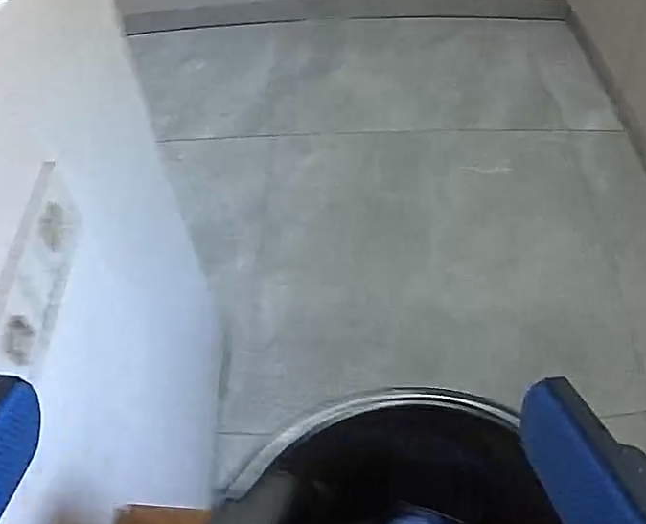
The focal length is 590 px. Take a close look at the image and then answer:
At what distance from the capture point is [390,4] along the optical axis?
1739 mm

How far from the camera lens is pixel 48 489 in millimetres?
429

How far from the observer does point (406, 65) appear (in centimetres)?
164.3

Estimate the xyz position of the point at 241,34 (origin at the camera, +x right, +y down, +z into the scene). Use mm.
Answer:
(-257, -726, 1783)

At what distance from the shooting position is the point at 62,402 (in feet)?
1.538

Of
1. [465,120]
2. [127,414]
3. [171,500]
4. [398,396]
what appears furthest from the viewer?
[465,120]

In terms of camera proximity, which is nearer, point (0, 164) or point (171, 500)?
point (0, 164)

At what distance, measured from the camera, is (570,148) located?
142.3cm

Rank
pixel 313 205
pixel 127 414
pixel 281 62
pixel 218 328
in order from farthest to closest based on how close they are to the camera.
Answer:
pixel 281 62 → pixel 313 205 → pixel 218 328 → pixel 127 414

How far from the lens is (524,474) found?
35.2 centimetres

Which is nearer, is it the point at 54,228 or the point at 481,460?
the point at 481,460

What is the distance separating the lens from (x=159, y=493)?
2.349 ft

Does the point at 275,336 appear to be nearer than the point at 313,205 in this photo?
Yes

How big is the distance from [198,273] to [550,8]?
1.486 meters

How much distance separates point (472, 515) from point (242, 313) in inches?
31.91

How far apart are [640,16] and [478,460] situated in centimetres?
129.5

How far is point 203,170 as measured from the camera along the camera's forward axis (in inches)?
56.64

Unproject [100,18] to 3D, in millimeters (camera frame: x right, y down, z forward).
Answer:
(-225, -246, 533)

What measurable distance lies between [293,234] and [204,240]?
0.202 m

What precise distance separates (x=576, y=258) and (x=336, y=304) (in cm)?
54.4

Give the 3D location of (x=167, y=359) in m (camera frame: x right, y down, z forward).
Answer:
(-0.209, 0.135, 0.777)

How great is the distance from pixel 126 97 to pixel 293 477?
1.539ft

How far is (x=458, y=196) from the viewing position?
1.351 metres
